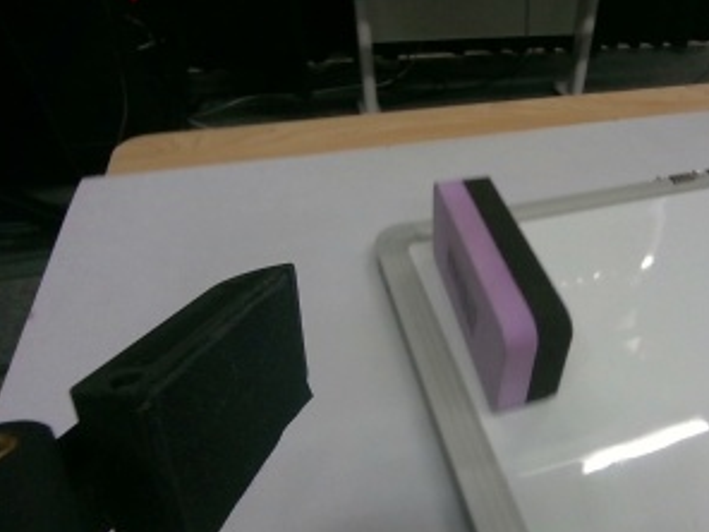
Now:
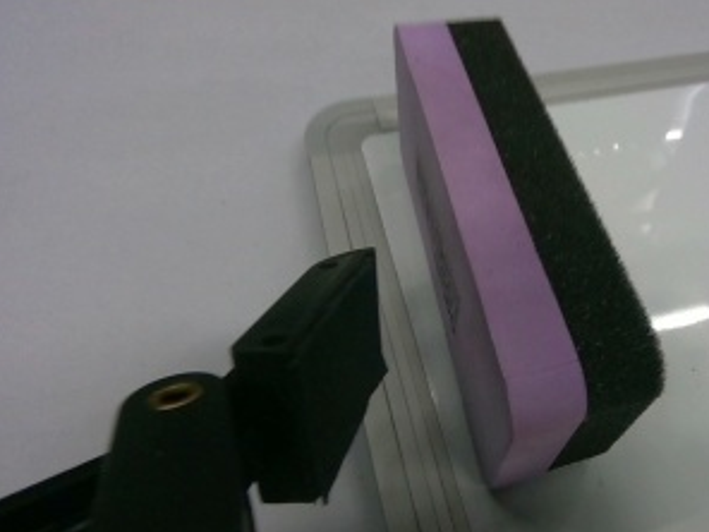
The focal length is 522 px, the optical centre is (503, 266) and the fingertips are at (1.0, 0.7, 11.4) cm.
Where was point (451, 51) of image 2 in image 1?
[466, 194]
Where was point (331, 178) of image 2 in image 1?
[393, 268]
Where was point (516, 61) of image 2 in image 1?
[499, 199]
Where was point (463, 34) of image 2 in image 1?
[472, 186]
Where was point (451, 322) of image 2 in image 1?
[471, 331]
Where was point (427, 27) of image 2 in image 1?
[452, 183]
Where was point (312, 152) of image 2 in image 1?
[380, 253]
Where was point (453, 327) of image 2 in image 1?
[472, 332]
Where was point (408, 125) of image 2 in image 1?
[440, 233]
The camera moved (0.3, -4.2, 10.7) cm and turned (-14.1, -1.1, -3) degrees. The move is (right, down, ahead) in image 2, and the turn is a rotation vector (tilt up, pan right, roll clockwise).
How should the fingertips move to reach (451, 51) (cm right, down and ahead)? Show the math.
In image 1: (466, 194)
Lens distortion: small
With the camera's turn undone = (466, 194) rotated by (14.1, 1.1, 3) degrees = (482, 54)
Shift in x = 482 - 451 = 31 px
Pixels from centre = 482 - 503 = -21 px
Depth = (focal length * move right - pixels from centre * move ahead) / shift = (522 * 0.3 - (-21) * 10.7) / 31 = (156.6 - (-224.7)) / 31 = 381.3 / 31 = 12.3 cm
Right of the camera = (x - centre x) * depth / focal length = (451 - 503) * 12.3 / 522 = -1.2 cm
Down from the camera = (y - centre y) * depth / focal length = (51 - 266) * 12.3 / 522 = -5.1 cm
From the fingertips = (right, down, depth) - fingertips = (-1.2, -5.1, 12.3) - (1.0, 0.7, 11.4) = (-2.2, -5.8, 0.9) cm
If I closed now, would that point be between the fingertips? no
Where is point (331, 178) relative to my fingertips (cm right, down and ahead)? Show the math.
In image 1: (393, 268)
Lens distortion: small
With the camera's turn undone = (393, 268) rotated by (14.1, 1.1, 3) degrees = (404, 132)
Shift in x = 404 - 331 = 73 px
Pixels from centre = 404 - 503 = -99 px
Depth = (focal length * move right - pixels from centre * move ahead) / shift = (522 * 0.3 - (-99) * 10.7) / 73 = (156.6 - (-1059.3)) / 73 = 1215.9 / 73 = 16.7 cm
Right of the camera = (x - centre x) * depth / focal length = (331 - 503) * 16.7 / 522 = -5.5 cm
Down from the camera = (y - centre y) * depth / focal length = (178 - 266) * 16.7 / 522 = -2.8 cm
From the fingertips = (right, down, depth) - fingertips = (-5.5, -2.8, 16.7) - (1.0, 0.7, 11.4) = (-6.5, -3.5, 5.3) cm
If I closed now, would that point be between the fingertips? no
